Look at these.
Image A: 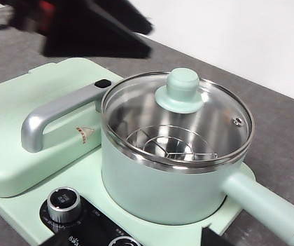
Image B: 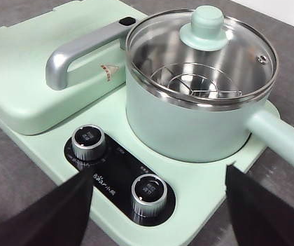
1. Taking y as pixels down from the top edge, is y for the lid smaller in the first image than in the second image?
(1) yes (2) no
(2)
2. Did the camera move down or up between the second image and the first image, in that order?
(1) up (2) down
(1)
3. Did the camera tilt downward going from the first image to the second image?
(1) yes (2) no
(1)
